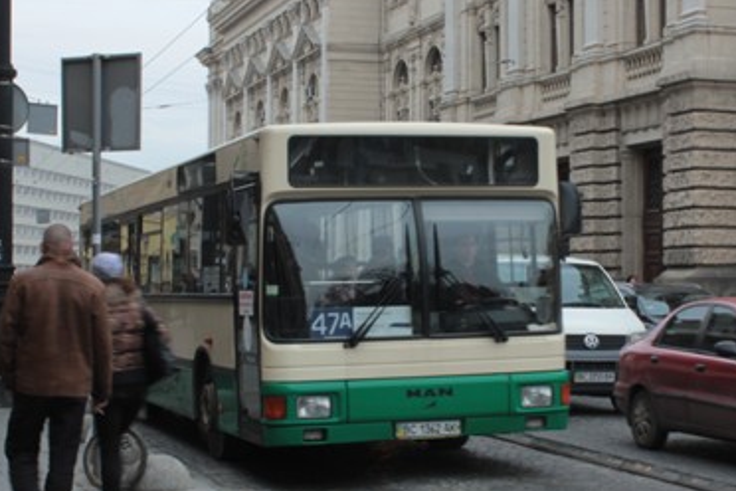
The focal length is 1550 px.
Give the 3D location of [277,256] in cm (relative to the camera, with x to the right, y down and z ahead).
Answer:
(-69, 8, 1202)

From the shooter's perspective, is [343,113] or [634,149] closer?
[634,149]

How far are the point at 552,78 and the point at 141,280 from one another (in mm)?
27948

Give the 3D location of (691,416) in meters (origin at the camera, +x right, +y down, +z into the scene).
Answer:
(2.94, 1.55, 13.92)

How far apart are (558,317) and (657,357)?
2.46 metres

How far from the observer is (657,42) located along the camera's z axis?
37.9 meters

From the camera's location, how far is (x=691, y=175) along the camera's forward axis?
35468 mm

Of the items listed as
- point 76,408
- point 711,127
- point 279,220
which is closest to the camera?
point 76,408

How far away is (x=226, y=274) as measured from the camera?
13202mm

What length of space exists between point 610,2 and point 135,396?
108ft

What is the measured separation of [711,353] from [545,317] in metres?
2.14

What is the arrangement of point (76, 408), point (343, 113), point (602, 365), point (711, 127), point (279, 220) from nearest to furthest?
point (76, 408), point (279, 220), point (602, 365), point (711, 127), point (343, 113)

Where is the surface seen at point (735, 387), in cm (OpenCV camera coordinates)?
(315, 122, 1316)

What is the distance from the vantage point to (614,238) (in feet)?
133

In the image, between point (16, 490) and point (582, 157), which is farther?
point (582, 157)

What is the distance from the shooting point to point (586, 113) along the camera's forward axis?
1609 inches

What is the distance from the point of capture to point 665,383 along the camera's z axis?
14.4 meters

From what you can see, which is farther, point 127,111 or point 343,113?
point 343,113

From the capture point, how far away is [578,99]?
41.2 meters

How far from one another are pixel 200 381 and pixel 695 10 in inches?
945

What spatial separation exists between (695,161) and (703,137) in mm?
572

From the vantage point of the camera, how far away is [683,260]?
3587 centimetres

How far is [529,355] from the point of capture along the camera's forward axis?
40.7ft
